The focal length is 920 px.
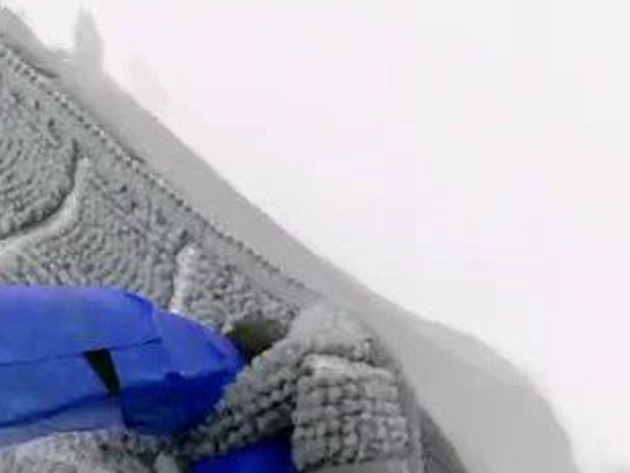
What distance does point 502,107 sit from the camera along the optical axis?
13.9 cm

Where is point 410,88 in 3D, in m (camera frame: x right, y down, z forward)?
(0.015, -0.023, 0.145)

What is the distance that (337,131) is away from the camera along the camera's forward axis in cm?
15.1

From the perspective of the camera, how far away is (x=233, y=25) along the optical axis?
0.517 feet

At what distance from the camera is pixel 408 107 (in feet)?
0.477

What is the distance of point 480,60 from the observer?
0.459ft

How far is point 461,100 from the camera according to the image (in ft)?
0.463

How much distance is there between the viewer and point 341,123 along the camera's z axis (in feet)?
0.493

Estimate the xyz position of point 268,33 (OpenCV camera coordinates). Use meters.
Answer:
(-0.007, -0.033, 0.155)

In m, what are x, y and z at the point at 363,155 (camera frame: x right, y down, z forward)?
(0.008, -0.013, 0.149)

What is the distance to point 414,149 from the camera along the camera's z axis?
0.145 m

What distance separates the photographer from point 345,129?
150mm
